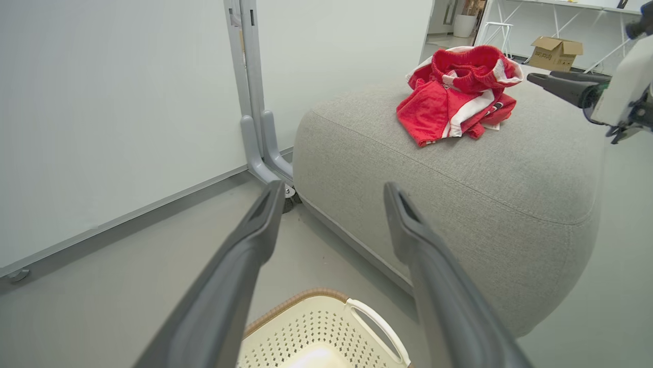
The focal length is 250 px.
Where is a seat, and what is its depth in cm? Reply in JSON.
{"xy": [485, 173], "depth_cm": 35.4}
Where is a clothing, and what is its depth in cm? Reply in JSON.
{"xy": [454, 96], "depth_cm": 40.0}
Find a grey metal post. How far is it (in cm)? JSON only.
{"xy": [254, 91], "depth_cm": 72.0}
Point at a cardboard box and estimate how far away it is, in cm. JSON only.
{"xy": [556, 51], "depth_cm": 256.5}
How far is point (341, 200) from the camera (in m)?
0.52
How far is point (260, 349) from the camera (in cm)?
37.4
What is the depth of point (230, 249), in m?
0.07
